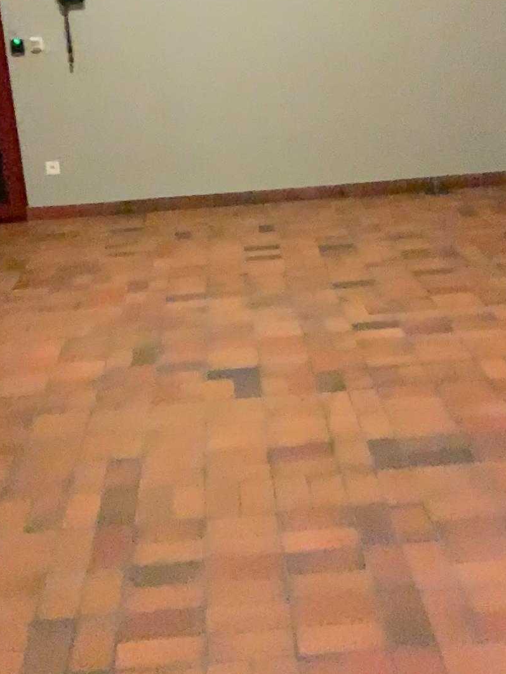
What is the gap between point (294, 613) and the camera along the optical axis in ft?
7.89

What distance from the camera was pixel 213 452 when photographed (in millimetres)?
3243

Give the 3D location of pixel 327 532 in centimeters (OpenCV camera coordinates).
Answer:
(20, 52, 273)

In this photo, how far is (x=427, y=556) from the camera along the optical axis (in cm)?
259

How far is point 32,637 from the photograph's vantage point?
2377mm

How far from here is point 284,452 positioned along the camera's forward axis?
3206 millimetres

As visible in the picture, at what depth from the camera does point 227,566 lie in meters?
2.62

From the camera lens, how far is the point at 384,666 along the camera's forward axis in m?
2.21

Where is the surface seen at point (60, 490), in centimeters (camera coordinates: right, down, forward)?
(-58, 46, 306)

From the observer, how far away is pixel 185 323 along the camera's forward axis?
4417mm

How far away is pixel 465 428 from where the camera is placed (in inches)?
129
